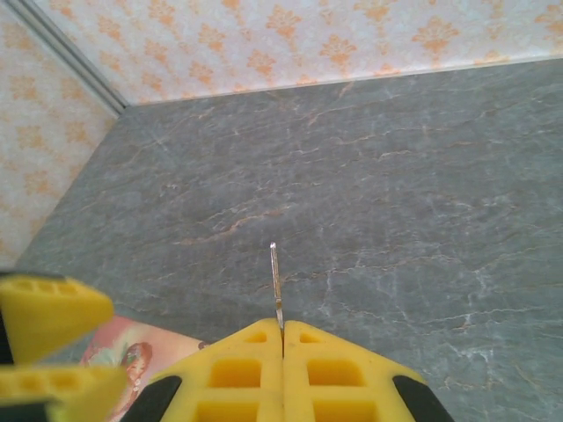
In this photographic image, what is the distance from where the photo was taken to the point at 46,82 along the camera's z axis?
70.9cm

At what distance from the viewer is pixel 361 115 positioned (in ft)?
1.618

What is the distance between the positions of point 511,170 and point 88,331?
41.2 centimetres

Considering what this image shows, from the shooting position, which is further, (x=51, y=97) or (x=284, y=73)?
(x=51, y=97)

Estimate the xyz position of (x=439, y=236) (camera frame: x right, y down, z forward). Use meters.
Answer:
(0.160, 0.029, 0.356)

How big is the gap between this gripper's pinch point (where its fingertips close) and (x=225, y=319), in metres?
0.328

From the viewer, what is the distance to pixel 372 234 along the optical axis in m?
0.386

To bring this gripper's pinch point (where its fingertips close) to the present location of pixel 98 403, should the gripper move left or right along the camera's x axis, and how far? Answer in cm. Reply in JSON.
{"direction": "left", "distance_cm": 8.1}

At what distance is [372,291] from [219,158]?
0.335m

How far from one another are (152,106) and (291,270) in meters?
0.553

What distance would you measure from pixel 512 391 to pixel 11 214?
83.0cm

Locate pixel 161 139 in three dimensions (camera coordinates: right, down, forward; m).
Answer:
(-0.241, -0.134, 0.668)

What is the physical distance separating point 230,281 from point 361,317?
16.8 cm

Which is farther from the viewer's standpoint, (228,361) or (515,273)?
(515,273)

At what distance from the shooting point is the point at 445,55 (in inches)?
19.25

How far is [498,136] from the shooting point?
391 mm

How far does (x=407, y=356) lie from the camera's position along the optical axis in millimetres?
307

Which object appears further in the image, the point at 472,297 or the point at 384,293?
the point at 384,293

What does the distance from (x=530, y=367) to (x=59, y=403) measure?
31.8 cm

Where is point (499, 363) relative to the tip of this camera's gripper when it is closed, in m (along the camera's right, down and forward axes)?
(0.175, 0.092, 0.186)

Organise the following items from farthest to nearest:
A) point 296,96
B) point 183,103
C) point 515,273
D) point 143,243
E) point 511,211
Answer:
1. point 183,103
2. point 296,96
3. point 143,243
4. point 511,211
5. point 515,273

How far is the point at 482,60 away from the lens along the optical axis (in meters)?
0.475

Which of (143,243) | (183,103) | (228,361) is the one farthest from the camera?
(183,103)

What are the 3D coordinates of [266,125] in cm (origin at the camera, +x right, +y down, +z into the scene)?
(-3.1, -13.6, 56.5)

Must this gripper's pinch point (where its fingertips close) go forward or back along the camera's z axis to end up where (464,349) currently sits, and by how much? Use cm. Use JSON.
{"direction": "forward", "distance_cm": 20.0}

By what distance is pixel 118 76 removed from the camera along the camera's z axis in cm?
77.0

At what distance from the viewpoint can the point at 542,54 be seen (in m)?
0.443
